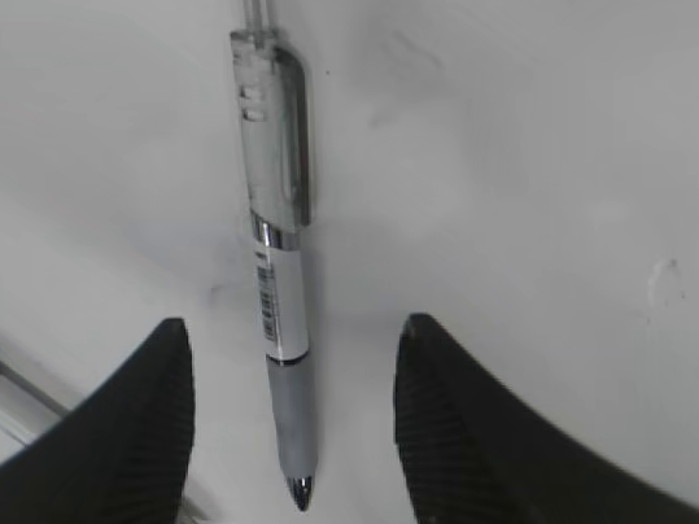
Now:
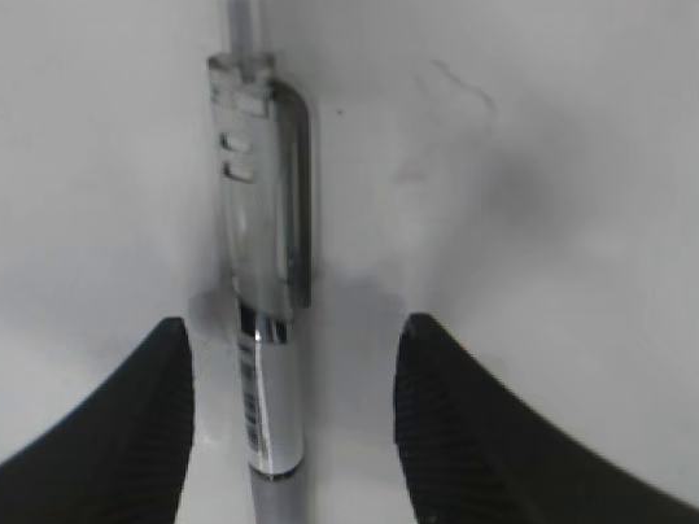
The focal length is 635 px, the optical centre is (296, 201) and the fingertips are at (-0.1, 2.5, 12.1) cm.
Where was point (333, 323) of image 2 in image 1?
[330, 240]
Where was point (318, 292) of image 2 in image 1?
[317, 212]
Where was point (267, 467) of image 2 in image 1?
[278, 354]
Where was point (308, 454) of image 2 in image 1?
[313, 343]
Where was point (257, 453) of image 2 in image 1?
[271, 341]
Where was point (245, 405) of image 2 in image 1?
[261, 302]
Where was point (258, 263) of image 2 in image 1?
[270, 188]
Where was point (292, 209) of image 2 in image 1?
[294, 145]
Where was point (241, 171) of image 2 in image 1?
[255, 114]
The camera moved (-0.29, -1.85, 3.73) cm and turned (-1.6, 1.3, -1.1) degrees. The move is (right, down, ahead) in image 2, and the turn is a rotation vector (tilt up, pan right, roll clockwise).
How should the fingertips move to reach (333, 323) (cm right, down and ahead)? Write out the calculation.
Same point in image 1: (330, 240)
Lens distortion: small
With the camera's turn undone = (330, 240) rotated by (1.6, -1.3, 1.1) degrees = (315, 223)
Disparity in y = 223 - 323 = -100 px
Pixels from centre = 223 - 201 = 22 px
Depth = (focal length * move down - pixels from centre * move ahead) / disparity = (635 * (-1.85) - 22 * 3.73) / (-100) = (-1174.75 - 82.06) / (-100) = -1256.81 / (-100) = 12.6 cm
Right of the camera = (x - centre x) * depth / focal length = (333 - 296) * 12.6 / 635 = 0.7 cm
Down from the camera = (y - centre y) * depth / focal length = (323 - 201) * 12.6 / 635 = 2.4 cm
Offset = (right, down, depth) - fingertips = (0.7, 2.4, 12.6) - (-0.1, 2.5, 12.1) = (0.8, -0.1, 0.5) cm
Would closing now pinch that exact spot? yes
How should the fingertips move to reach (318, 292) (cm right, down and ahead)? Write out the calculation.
Same point in image 1: (317, 212)
Lens distortion: small
With the camera's turn undone = (317, 212) rotated by (1.6, -1.3, 1.1) degrees = (303, 195)
Disparity in y = 195 - 292 = -97 px
Pixels from centre = 195 - 201 = -6 px
Depth = (focal length * move down - pixels from centre * move ahead) / disparity = (635 * (-1.85) - (-6) * 3.73) / (-97) = (-1174.75 - (-22.38)) / (-97) = -1152.37 / (-97) = 11.9 cm
Right of the camera = (x - centre x) * depth / focal length = (318 - 296) * 11.9 / 635 = 0.4 cm
Down from the camera = (y - centre y) * depth / focal length = (292 - 201) * 11.9 / 635 = 1.7 cm
Offset = (right, down, depth) - fingertips = (0.4, 1.7, 11.9) - (-0.1, 2.5, 12.1) = (0.5, -0.8, -0.2) cm
Would closing now pinch that exact spot? yes
